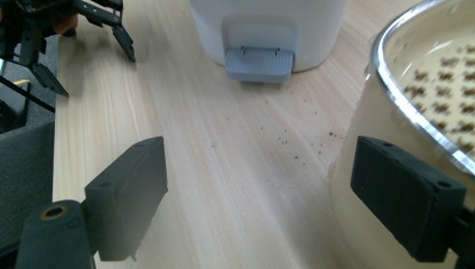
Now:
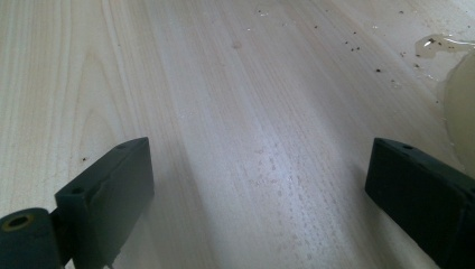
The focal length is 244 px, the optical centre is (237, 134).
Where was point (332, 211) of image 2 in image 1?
[261, 246]
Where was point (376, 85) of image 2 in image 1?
[294, 167]
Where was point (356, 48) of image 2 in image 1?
[285, 142]
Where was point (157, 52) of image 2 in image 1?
[167, 152]
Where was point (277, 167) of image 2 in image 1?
[234, 222]
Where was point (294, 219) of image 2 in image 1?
[241, 251]
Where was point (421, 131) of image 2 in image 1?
[316, 196]
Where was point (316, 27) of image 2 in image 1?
[262, 127]
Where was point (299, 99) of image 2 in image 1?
[248, 179]
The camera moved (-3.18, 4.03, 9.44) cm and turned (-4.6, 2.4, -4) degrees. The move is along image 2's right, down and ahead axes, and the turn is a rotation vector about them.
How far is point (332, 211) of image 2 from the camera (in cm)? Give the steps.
Match in image 1: (261, 246)
Lens distortion: small
Without the rotation = (261, 246) rotated by (4.6, -2.4, 4) degrees = (243, 224)
Shift in x = 243 − 332 = -89 px
Pixels from centre = 243 − 237 = 6 px
Depth = (focal length × move right − pixels from centre × move ahead) ÷ shift = (244 × (-3.18) − 6 × 9.44) ÷ (-89) = (-775.92 − 56.64) ÷ (-89) = -832.56 ÷ (-89) = 9.4 cm
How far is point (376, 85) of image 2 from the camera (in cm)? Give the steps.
Match in image 1: (294, 167)
Lens distortion: small
Without the rotation = (294, 167) rotated by (4.6, -2.4, 4) degrees = (281, 151)
Shift in x = 281 − 376 = -95 px
Pixels from centre = 281 − 237 = 44 px
Depth = (focal length × move right − pixels from centre × move ahead) ÷ shift = (244 × (-3.18) − 44 × 9.44) ÷ (-95) = (-775.92 − 415.36) ÷ (-95) = -1191.28 ÷ (-95) = 12.5 cm
